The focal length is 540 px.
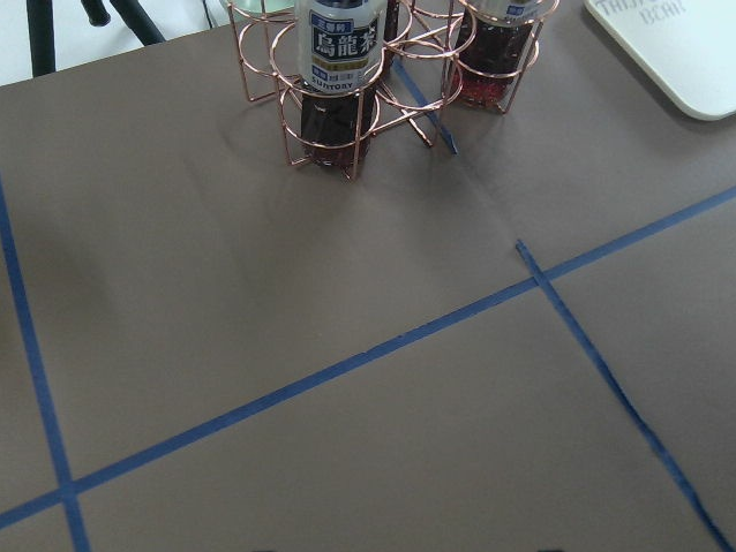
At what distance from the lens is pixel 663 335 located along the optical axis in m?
0.44

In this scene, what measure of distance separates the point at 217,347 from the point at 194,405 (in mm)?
47

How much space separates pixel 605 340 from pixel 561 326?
0.120 feet

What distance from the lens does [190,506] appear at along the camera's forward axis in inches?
14.66

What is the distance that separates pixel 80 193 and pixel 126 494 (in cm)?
26.6

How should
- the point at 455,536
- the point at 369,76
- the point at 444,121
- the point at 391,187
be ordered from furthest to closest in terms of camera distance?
the point at 444,121
the point at 391,187
the point at 369,76
the point at 455,536

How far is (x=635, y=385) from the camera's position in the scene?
1.388 ft

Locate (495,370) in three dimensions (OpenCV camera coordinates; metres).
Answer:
(0.101, 0.075, 0.424)

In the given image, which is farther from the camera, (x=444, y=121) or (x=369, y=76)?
(x=444, y=121)

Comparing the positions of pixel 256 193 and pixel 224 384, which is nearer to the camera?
pixel 224 384

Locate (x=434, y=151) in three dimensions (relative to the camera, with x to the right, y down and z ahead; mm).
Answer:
(64, -120, 517)

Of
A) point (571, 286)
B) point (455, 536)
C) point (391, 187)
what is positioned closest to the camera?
point (455, 536)

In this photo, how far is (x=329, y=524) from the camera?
0.37 metres

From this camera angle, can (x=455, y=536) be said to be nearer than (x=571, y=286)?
Yes

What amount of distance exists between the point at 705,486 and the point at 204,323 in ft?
1.31

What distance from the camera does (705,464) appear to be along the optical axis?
1.307ft

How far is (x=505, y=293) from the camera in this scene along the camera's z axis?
0.45 metres

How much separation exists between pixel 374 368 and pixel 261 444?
0.333ft

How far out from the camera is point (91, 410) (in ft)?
1.30

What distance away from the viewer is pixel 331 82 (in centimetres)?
39.2

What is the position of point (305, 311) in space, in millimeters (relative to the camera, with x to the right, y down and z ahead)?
(-51, 29, 439)

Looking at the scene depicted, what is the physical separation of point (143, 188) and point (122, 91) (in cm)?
12.2

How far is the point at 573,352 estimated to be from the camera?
1.423 feet
